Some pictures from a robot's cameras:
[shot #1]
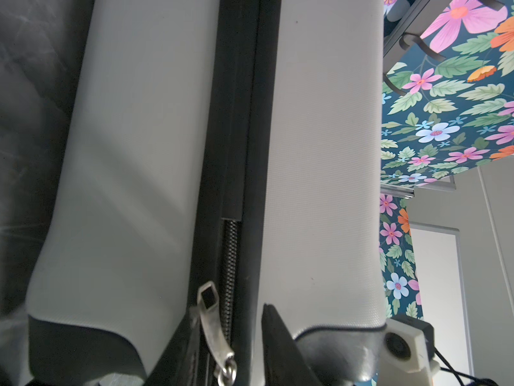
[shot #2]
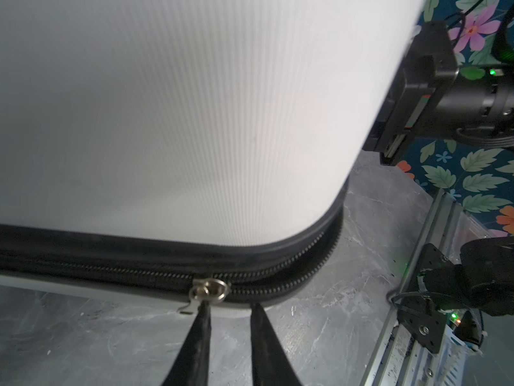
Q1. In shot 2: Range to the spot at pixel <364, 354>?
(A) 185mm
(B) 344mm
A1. (B) 344mm

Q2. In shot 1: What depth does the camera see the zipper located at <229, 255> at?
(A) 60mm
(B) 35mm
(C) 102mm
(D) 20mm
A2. (C) 102mm

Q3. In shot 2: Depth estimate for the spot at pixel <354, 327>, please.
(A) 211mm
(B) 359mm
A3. (B) 359mm

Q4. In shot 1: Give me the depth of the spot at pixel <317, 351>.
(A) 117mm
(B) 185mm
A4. (A) 117mm

